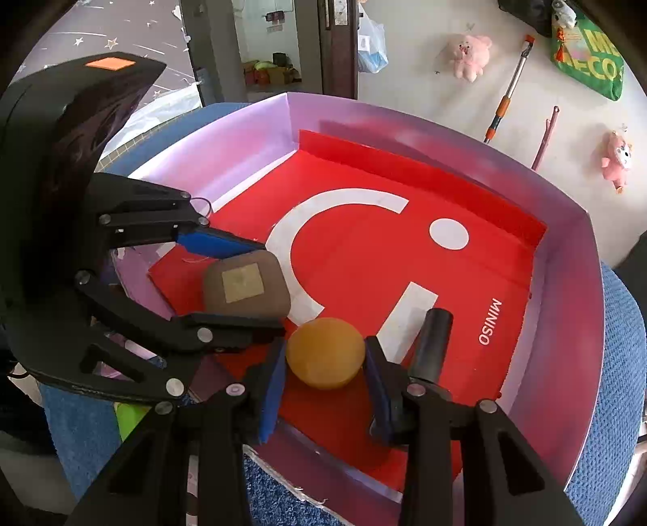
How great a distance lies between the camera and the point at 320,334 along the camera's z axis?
4.69 inches

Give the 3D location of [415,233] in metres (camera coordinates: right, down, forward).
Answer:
(0.069, -0.036, 0.176)

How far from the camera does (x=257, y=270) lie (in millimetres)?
141

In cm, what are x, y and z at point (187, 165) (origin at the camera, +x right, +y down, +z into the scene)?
(-12.6, -10.6, 18.5)

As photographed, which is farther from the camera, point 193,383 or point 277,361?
point 193,383

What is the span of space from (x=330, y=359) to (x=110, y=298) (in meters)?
0.10

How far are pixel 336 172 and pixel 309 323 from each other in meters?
0.16

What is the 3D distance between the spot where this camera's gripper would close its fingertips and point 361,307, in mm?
35

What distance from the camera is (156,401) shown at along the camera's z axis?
0.218ft

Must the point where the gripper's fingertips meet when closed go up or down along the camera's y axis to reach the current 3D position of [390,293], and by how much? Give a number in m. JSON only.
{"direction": "up", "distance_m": 0.029}

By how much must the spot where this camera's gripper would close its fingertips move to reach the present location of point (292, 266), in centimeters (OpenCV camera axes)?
(-2.2, -4.6, 3.8)

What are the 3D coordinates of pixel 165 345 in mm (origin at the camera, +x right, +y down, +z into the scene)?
(-63, 26, 82)

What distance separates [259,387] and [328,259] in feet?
0.35

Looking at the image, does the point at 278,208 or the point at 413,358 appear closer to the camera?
the point at 413,358

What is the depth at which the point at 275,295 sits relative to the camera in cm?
13.3

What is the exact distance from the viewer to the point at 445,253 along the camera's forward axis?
164 millimetres

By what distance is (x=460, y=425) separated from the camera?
62 mm

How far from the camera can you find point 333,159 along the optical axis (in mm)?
229

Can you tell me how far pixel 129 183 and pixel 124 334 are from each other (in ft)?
0.32

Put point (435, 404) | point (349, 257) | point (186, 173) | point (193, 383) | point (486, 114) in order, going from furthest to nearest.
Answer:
point (486, 114)
point (186, 173)
point (349, 257)
point (193, 383)
point (435, 404)

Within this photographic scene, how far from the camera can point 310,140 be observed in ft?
0.76

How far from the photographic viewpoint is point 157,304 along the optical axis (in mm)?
138

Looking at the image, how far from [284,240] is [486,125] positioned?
45.26 inches

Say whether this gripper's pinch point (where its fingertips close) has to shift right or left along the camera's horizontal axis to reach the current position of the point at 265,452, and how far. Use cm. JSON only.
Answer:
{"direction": "left", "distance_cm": 3.2}

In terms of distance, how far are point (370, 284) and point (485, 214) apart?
12.1 cm

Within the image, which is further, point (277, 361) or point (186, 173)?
point (186, 173)

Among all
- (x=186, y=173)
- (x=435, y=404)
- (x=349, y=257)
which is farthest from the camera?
(x=186, y=173)
